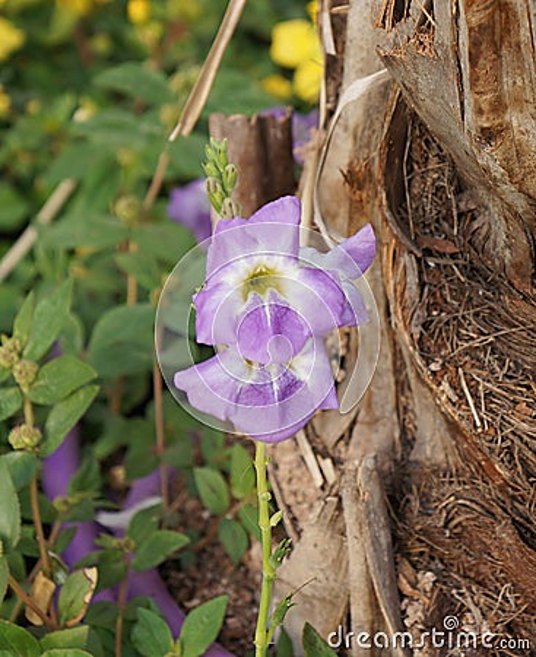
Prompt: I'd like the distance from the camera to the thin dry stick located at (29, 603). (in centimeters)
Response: 26.1

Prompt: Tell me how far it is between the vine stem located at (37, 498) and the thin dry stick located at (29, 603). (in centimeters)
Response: 2.1

